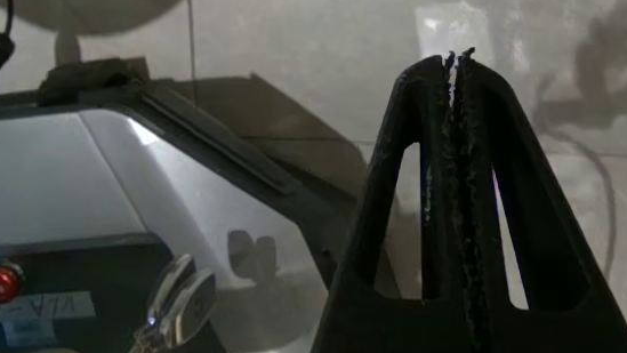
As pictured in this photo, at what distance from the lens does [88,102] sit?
490mm

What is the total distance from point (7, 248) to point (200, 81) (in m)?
0.260

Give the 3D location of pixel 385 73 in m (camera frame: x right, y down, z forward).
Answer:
(0.065, -0.096, 0.683)

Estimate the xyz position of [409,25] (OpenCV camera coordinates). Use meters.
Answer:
(0.086, -0.137, 0.662)

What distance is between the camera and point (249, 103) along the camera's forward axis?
2.368 ft

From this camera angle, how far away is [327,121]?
2.323ft

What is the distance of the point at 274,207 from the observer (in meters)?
0.496

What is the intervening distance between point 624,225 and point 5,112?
526 millimetres

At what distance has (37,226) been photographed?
0.522m

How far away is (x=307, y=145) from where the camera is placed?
721mm

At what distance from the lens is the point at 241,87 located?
2.358 feet

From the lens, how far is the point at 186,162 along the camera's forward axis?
486mm

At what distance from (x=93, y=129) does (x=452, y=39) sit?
33.2 cm

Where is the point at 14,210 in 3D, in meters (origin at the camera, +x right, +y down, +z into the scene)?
(-0.202, 0.022, 0.523)

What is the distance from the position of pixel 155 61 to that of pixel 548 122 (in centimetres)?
38.0

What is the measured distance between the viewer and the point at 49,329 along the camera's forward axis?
0.548 meters
